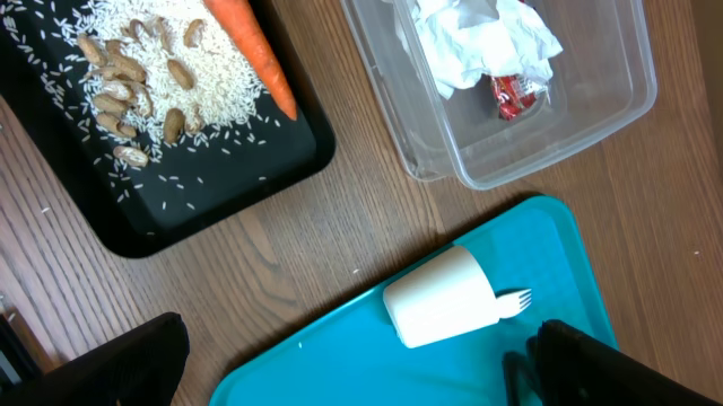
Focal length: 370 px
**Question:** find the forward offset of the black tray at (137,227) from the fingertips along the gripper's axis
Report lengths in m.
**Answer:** Estimated 0.188 metres.

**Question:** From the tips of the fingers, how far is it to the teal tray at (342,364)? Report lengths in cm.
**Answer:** Approximately 29.3 centimetres.

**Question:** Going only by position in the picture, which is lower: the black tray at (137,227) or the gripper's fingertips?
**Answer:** In the picture, the gripper's fingertips appear lower than the black tray at (137,227).

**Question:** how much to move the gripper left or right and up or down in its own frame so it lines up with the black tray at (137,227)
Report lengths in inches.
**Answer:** Move the gripper 7.2 inches left and 3.0 inches down.

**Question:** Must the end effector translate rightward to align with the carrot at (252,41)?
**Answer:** no

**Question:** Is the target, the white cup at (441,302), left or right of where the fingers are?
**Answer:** Right, judging by the image.

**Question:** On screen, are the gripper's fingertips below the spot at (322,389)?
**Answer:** No.

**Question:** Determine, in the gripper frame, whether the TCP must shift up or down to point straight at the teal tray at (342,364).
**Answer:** In the end effector's frame, the vertical direction toward the teal tray at (342,364) is down.

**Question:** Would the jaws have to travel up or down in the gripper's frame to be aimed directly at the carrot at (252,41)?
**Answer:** To aim directly at the carrot at (252,41), the end effector must shift, in its own frame, up.

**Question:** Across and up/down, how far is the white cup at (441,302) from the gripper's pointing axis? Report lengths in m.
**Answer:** To center the white cup at (441,302) on the tool axis, the gripper moves 0.069 metres right and 0.146 metres down.

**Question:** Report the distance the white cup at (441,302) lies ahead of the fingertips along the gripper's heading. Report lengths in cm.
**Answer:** That'd be 17.9 centimetres.

